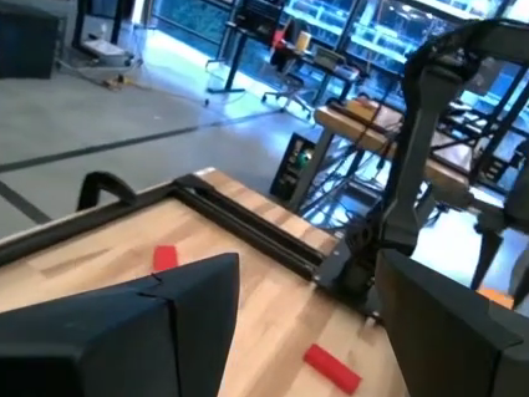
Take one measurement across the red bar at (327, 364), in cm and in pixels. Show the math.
Physical span ≈ 7.6 cm
Edges: (308, 349), (357, 388)
Span in the image = √((357 - 308)² + (388 - 349)²) = 63 px
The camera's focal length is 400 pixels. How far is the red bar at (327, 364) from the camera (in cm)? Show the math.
Distance from the camera = focal length · physical span / span in the image = 400 · 7.6 / 63 = 48.3 cm
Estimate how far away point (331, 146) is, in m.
2.227
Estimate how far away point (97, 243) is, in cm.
58.4
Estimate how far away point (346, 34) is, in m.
4.338
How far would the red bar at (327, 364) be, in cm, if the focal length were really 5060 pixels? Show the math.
Distance from the camera = focal length · physical span / span in the image = 5060 · 7.6 / 63 = 610.4 cm
